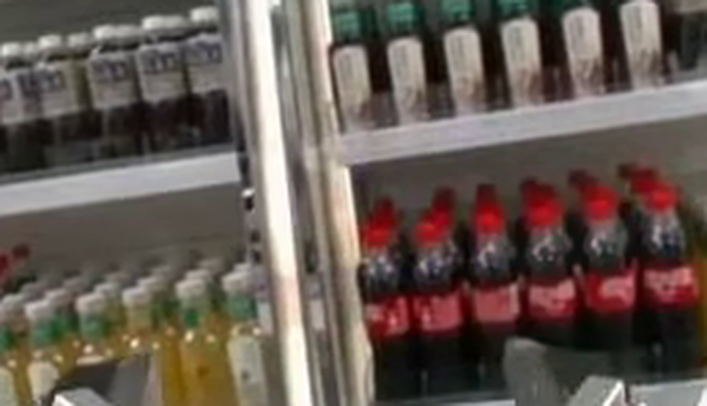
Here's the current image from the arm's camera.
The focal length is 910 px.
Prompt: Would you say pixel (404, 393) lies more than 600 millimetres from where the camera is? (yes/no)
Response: Yes

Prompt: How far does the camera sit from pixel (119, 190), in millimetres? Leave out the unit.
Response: 1192

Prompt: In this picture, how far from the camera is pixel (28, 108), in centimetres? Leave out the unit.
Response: 125.1

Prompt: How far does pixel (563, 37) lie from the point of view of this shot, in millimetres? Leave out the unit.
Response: 1151

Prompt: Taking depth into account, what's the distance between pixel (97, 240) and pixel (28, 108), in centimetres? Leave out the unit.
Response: 35.5

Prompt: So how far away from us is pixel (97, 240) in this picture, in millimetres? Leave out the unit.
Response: 1547

